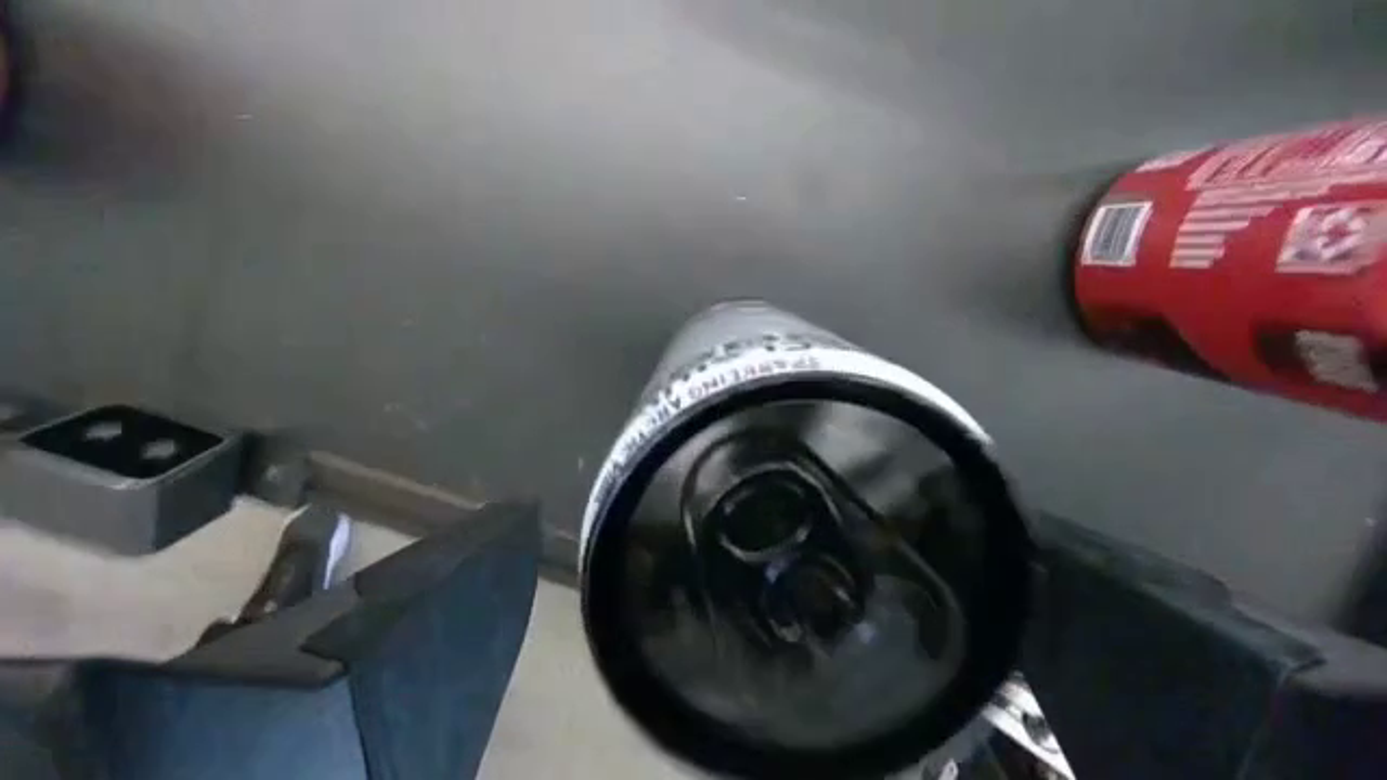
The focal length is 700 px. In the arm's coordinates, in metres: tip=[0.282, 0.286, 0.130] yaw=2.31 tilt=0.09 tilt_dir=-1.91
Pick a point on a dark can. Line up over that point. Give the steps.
Dark can: pixel (802, 540)
Spot straight below the gripper: (765, 511)
Offset right in the image ≈ 0.002 m
Offset up in the image ≈ 0.007 m (as if seen from straight overhead; perspective puts the point's pixel below the landing spot)
Image right, in the arm's axes = (cos(yaw), sin(yaw)) = (cos(2.31), sin(2.31)) = (-0.674, 0.739)
Image up, in the arm's axes = (-sin(yaw), cos(yaw)) = (-0.739, -0.674)
Move = offset right · image right + offset up · image up = 0.002 · (-0.674, 0.739) + 0.007 · (-0.739, -0.674) = (-0.007, -0.003) m
Target = tip + move = (0.282, 0.286) + (-0.007, -0.003) = (0.275, 0.283) m
Length of the move = √((-0.007)² + (-0.003)²) = 0.008 m
Already lined up (within 0.02 m)? 0.008 < 0.02, so yes
